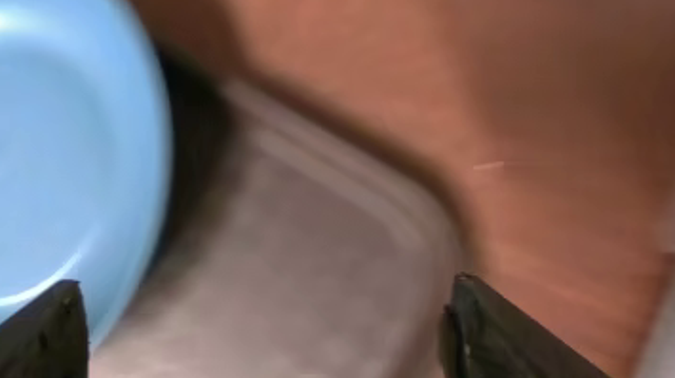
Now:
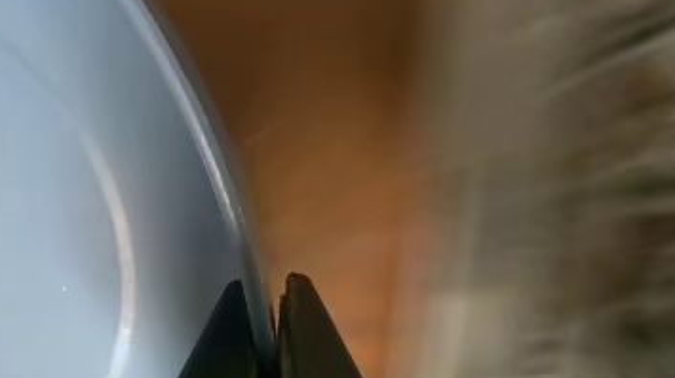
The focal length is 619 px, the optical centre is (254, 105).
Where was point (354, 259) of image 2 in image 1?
[550, 309]
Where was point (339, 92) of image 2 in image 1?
[575, 146]
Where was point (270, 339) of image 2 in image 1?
on the gripper
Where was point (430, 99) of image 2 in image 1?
[671, 178]
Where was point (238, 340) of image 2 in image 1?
on the gripper
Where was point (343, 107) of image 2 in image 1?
[575, 162]
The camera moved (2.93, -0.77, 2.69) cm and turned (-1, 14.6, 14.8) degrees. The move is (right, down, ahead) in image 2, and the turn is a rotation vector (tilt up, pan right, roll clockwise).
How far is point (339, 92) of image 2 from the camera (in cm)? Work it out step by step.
Same point in image 1: (575, 146)
Lens distortion: small
Without the rotation = (575, 146) rotated by (1, -14.6, -14.8) degrees = (395, 75)
Shift in x = 395 − 339 = 56 px
Pixels from centre = 395 − 254 = 141 px
Depth = (focal length × move right − pixels from centre × move ahead) / shift = (619 × 2.93 − 141 × 2.69) / 56 = (1813.67 − 379.29) / 56 = 1434.38 / 56 = 25.6 cm
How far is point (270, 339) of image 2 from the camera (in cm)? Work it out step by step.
Same point in image 1: it moves with the camera, so can't triangulate
Estimated depth ≈ 7.9 cm
